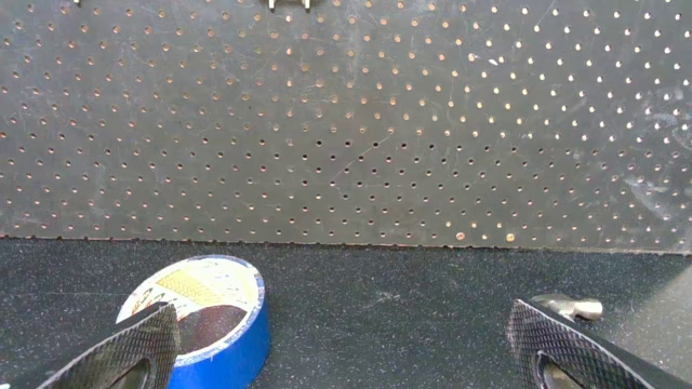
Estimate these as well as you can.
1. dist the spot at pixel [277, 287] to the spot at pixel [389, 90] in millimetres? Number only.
195
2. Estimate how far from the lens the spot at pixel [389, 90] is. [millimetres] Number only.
302
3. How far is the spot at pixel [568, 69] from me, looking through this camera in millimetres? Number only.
298
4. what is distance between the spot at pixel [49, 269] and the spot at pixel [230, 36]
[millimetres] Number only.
265
